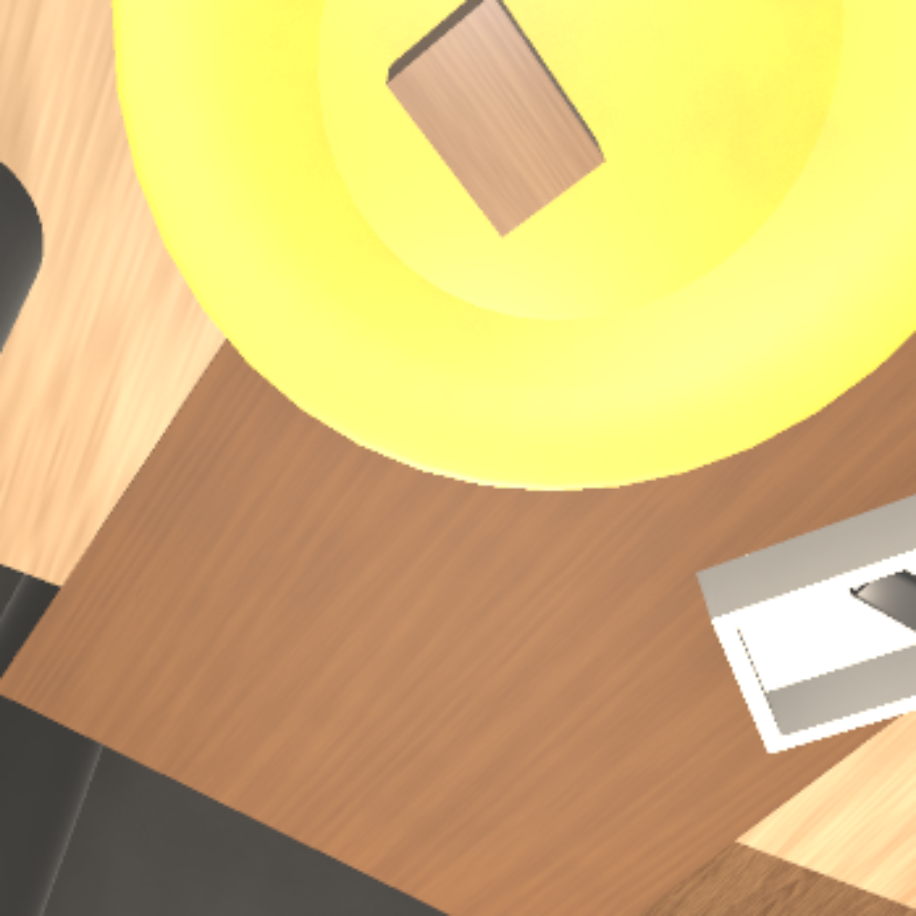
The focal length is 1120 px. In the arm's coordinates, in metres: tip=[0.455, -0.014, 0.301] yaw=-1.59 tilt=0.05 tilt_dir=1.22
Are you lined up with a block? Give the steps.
Block: at (494, 111)
Going straight down, the gripper lands at: (445, 160)
Offset right in the image ≈ 0.013 m
Offset up in the image ≈ 0.019 m
Image right, in the arm's axes = (cos(yaw), sin(yaw)) = (cos(-1.59), sin(-1.59)) = (-0.019, -1.000)
Image up, in the arm's axes = (-sin(yaw), cos(yaw)) = (1.000, -0.019)
Move = offset right * image right + offset up * image up = 0.013 * (-0.019, -1.000) + 0.019 * (1.000, -0.019) = (0.019, -0.013) m
Target = tip + move = (0.455, -0.014) + (0.019, -0.013) = (0.474, -0.027) m
Distance to move = sqrt(0.019^2 + (-0.013)^2) = 0.023 m
Lined up (within 0.02 m)? 0.023 >= 0.02, so no
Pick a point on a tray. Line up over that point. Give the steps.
Tray: at (877, 654)
Going straight down, the gripper lands at: (445, 160)
Offset right in the image ≈ 0.166 m
Offset up in the image ≈ -0.184 m
Image right, in the arm's axes = (cos(yaw), sin(yaw)) = (cos(-1.59), sin(-1.59)) = (-0.019, -1.000)
Image up, in the arm's axes = (-sin(yaw), cos(yaw)) = (1.000, -0.019)
Move = offset right * image right + offset up * image up = 0.166 * (-0.019, -1.000) + (-0.184) * (1.000, -0.019) = (-0.187, -0.163) m
Target = tip + move = (0.455, -0.014) + (-0.187, -0.163) = (0.268, -0.177) m
Distance to move = sqrt((-0.187)^2 + (-0.163)^2) = 0.248 m
Already lined up (within 0.02 m)? 0.248 >= 0.02, so no
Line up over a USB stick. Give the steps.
USB stick: at (909, 602)
Going straight down, the gripper lands at: (445, 160)
Offset right in the image ≈ 0.167 m
Offset up in the image ≈ -0.153 m
Image right, in the arm's axes = (cos(yaw), sin(yaw)) = (cos(-1.59), sin(-1.59)) = (-0.019, -1.000)
Image up, in the arm's axes = (-sin(yaw), cos(yaw)) = (1.000, -0.019)
Move = offset right * image right + offset up * image up = 0.167 * (-0.019, -1.000) + (-0.153) * (1.000, -0.019) = (-0.156, -0.164) m
Target = tip + move = (0.455, -0.014) + (-0.156, -0.164) = (0.299, -0.178) m
Distance to move = sqrt((-0.156)^2 + (-0.164)^2) = 0.226 m
Already lined up (within 0.02 m)? 0.226 >= 0.02, so no
